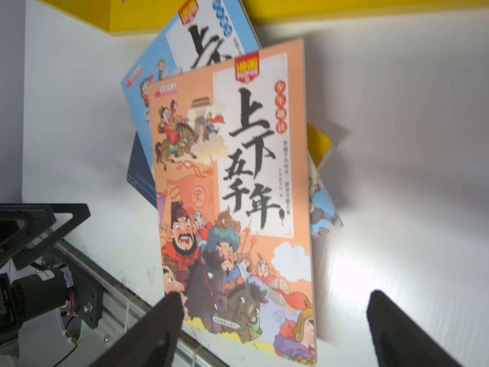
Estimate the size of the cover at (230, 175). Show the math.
Physical size ≈ 23.6 cm
Edge pixels: (225, 62), (239, 341)
Apparent size = √((239 − 225)² + (341 − 62)²) = 279 px
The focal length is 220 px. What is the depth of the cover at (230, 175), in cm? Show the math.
Depth = focal length × physical size / apparent size = 220 × 23.6 / 279 = 18.6 cm
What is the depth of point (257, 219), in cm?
18.9
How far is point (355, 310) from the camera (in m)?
0.180
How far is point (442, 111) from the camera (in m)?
0.149
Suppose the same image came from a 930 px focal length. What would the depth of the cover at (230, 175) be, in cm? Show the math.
Depth = focal length × physical size / apparent size = 930 × 23.6 / 279 = 78.7 cm
